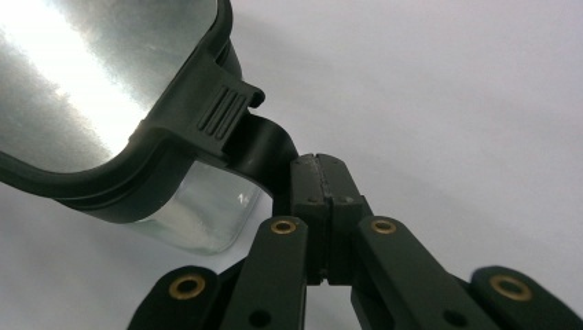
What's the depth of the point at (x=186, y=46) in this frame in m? 0.090 m
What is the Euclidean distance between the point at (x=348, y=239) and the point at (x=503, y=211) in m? 0.101 m
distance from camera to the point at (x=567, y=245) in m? 0.124 m
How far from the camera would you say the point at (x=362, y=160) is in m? 0.159 m
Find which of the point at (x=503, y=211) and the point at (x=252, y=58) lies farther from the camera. the point at (x=252, y=58)
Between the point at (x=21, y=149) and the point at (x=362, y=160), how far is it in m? 0.137 m
